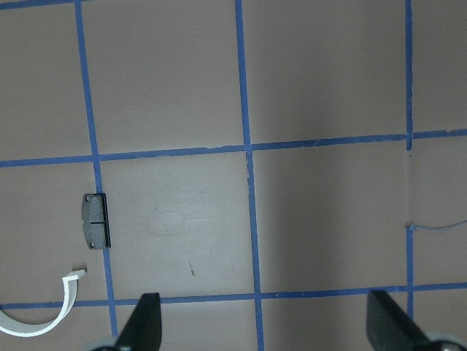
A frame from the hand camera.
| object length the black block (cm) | 8.9 |
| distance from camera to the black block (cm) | 53.2 |
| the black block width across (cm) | 3.9 |
